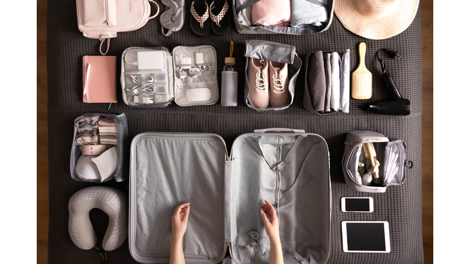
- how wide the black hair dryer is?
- roughly 17.4 cm
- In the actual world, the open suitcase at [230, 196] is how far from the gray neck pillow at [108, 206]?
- roughly 50.5 cm
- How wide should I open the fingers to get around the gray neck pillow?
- roughly 25.8 cm
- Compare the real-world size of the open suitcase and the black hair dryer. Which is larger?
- the open suitcase
